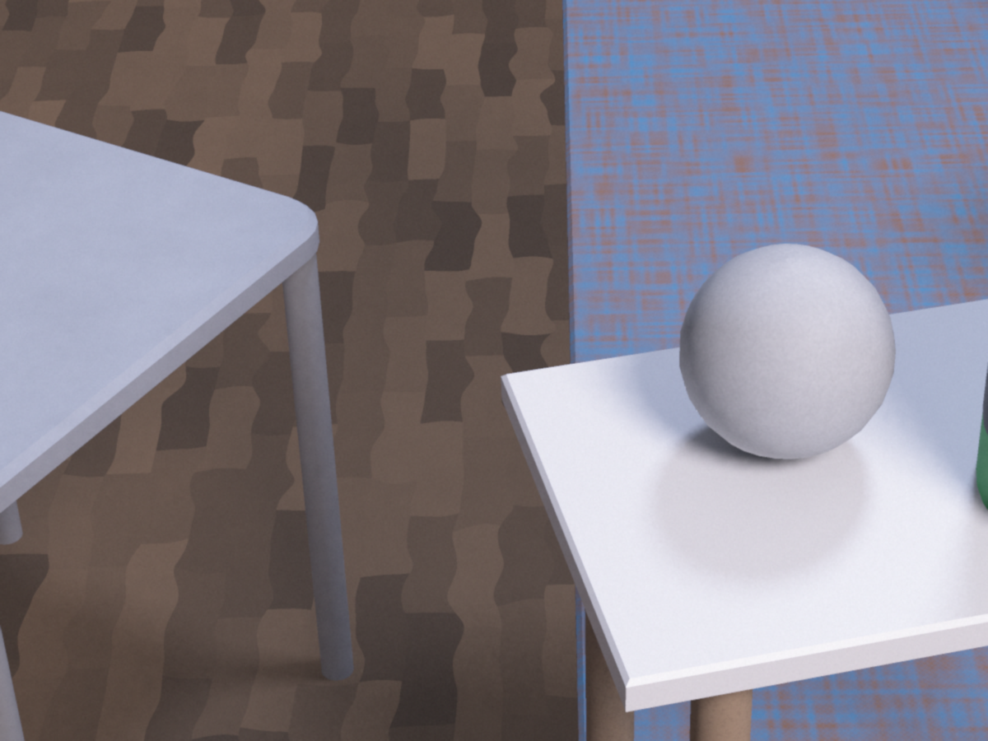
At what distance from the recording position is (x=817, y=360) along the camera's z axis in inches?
16.62

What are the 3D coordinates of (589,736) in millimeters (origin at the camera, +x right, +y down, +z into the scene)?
(23, 87, 529)

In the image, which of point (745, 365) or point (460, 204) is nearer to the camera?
point (745, 365)

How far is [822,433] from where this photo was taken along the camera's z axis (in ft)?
1.411

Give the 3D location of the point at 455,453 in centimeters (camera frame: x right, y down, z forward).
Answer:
(-3.8, 8.2, 219.5)

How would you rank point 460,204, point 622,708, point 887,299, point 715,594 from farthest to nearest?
1. point 460,204
2. point 887,299
3. point 622,708
4. point 715,594

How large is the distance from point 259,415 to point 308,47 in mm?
818

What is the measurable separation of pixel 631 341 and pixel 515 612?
111.4 centimetres

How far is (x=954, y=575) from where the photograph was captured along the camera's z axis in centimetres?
41.9

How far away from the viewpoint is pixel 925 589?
0.416 m

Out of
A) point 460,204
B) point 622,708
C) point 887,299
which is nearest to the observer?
point 622,708

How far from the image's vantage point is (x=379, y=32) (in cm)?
295.5

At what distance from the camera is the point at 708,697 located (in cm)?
41.3

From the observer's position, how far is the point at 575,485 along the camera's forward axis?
445 millimetres

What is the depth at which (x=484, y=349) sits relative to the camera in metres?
2.341

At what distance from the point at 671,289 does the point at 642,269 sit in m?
0.020

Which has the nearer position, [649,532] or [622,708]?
[649,532]

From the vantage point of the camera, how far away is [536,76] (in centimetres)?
283.8

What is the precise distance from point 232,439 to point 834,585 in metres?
1.837

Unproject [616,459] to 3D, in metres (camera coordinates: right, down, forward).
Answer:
(0.025, 0.018, 0.451)

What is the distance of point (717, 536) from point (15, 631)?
5.416 feet

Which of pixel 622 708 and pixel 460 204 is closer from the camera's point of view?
pixel 622 708

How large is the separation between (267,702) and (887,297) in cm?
109.4
